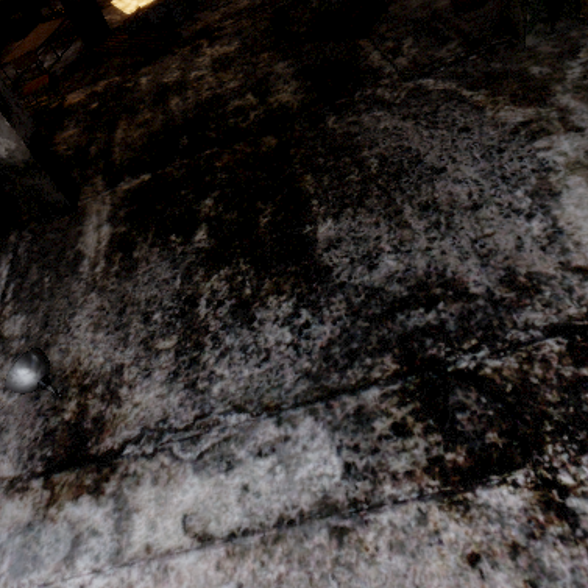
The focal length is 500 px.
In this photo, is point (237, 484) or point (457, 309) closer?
point (237, 484)

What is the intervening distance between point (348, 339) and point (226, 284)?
1.27 meters

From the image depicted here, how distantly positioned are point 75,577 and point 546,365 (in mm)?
3297

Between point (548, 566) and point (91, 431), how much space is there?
10.1 feet

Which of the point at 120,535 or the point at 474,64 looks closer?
the point at 120,535

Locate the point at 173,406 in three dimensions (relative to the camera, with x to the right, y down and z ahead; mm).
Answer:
(-947, 859, 3849)

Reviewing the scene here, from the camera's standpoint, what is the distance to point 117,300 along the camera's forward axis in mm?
4736

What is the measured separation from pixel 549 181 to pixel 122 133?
5.44 meters

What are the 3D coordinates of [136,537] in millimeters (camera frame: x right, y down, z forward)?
(-1053, 1591, 3305)

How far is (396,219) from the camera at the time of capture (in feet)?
14.7

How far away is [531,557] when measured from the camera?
9.28ft

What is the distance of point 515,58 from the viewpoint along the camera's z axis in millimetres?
5501

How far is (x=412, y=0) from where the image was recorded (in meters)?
6.98

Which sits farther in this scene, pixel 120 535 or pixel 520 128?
pixel 520 128

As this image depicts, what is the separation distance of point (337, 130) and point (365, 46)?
1.83 meters

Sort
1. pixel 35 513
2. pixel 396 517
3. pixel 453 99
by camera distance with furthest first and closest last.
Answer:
pixel 453 99 → pixel 35 513 → pixel 396 517

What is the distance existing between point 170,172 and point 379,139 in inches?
97.9

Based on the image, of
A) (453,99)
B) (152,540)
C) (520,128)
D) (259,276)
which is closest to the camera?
(152,540)

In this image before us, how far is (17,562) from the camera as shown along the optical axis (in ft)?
11.1

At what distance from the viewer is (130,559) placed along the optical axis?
3.23 m

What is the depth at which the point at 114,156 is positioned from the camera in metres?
6.53

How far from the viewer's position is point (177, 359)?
412cm

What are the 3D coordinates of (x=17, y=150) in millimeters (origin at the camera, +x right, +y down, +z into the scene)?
(-3097, -1611, 5117)
